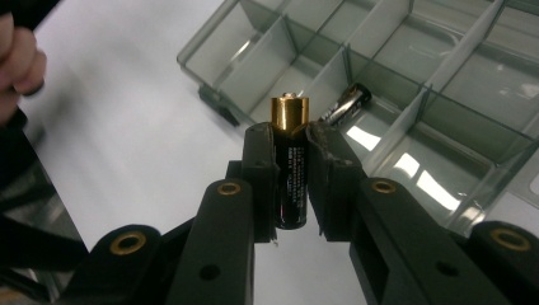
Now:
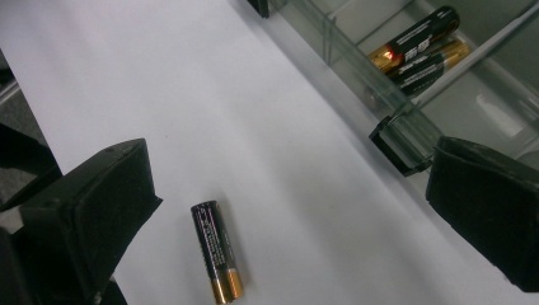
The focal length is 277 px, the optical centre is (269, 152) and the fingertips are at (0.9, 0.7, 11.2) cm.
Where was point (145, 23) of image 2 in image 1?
[152, 146]
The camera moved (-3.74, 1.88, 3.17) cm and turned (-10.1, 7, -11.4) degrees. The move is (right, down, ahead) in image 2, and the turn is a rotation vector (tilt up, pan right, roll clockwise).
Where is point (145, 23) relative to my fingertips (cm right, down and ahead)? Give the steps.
In image 1: (152, 146)
Lens distortion: small
Without the rotation = (152, 146) rotated by (10.1, -7, 11.4) degrees = (115, 66)
Shift in y = 66 - 23 = 43 px
Pixels from centre = 66 - 152 = -86 px
Depth = (focal length * move down - pixels from centre * move ahead) / shift = (277 * 1.88 - (-86) * 3.17) / 43 = (520.76 - (-272.62)) / 43 = 793.38 / 43 = 18.5 cm
Right of the camera = (x - centre x) * depth / focal length = (145 - 269) * 18.5 / 277 = -8.3 cm
Down from the camera = (y - centre y) * depth / focal length = (23 - 152) * 18.5 / 277 = -8.6 cm
From the fingertips = (right, down, depth) - fingertips = (-8.3, -8.6, 18.5) - (0.9, 0.7, 11.2) = (-9.2, -9.3, 7.3) cm
Would closing now pinch that exact spot? no
